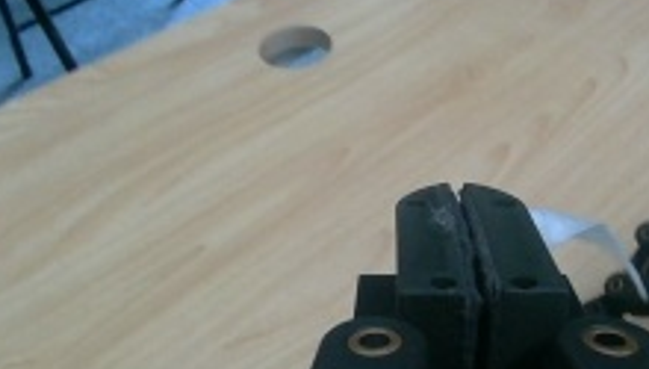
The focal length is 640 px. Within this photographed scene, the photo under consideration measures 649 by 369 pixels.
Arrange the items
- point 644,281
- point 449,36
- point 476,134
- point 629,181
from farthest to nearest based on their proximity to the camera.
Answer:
point 449,36 > point 476,134 > point 629,181 > point 644,281

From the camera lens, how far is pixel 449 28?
0.446 m

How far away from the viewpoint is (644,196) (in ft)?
1.062

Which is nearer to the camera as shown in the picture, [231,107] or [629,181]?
[629,181]

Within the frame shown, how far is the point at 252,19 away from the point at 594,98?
0.246 m

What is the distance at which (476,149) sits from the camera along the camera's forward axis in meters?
0.362

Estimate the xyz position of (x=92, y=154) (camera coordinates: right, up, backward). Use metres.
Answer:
(-0.134, 0.017, -0.394)

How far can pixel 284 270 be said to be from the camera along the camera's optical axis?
0.319 metres

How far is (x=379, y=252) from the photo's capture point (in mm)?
320

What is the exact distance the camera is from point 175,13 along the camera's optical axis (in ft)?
5.307

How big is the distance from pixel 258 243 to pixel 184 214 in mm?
48

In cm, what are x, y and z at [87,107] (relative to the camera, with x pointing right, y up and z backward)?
(-14.8, 4.8, -42.7)

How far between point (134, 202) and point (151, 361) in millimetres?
102

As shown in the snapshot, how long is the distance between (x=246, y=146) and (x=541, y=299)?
12.67 inches

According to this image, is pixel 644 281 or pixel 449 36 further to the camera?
pixel 449 36

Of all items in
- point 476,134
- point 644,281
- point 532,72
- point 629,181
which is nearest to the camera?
point 644,281

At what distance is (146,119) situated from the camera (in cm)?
41.1

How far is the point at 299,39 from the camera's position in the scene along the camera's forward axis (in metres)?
0.457

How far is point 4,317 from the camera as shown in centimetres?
32.0

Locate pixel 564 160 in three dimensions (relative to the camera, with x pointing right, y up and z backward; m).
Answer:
(0.135, 0.013, -0.348)

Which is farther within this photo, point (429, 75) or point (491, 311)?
point (429, 75)

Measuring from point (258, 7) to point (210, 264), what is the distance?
23.4cm

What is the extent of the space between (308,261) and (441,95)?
0.144 m
